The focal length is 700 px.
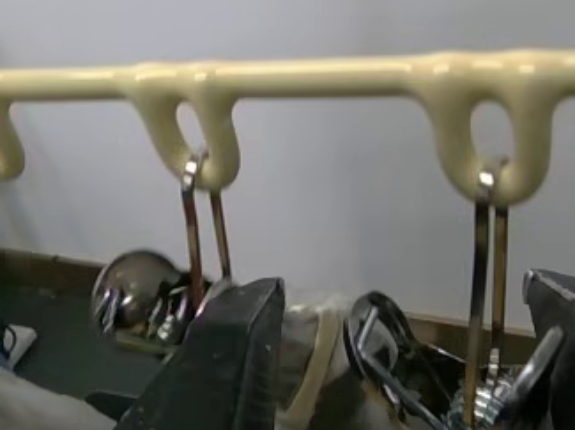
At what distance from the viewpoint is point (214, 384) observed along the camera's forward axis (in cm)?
7.1

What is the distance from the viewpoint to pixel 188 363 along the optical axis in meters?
0.076

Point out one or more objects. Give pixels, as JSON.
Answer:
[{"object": "clip", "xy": [478, 411]}]

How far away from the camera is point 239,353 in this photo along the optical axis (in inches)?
2.97

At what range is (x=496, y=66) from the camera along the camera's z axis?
10.5 centimetres

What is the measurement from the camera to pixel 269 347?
8.5cm
